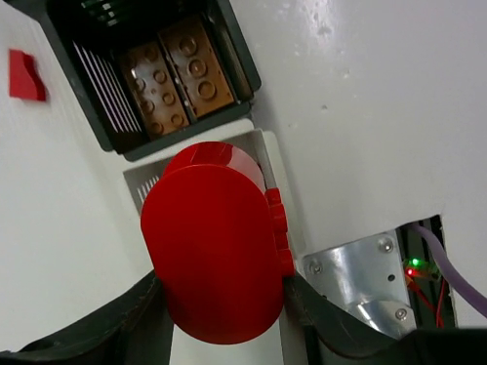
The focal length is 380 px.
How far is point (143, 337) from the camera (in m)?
0.099
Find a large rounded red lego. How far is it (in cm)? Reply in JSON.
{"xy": [212, 251], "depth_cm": 12.1}
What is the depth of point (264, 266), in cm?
12.5
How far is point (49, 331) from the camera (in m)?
0.324
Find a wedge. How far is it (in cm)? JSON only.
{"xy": [24, 75], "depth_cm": 26.2}
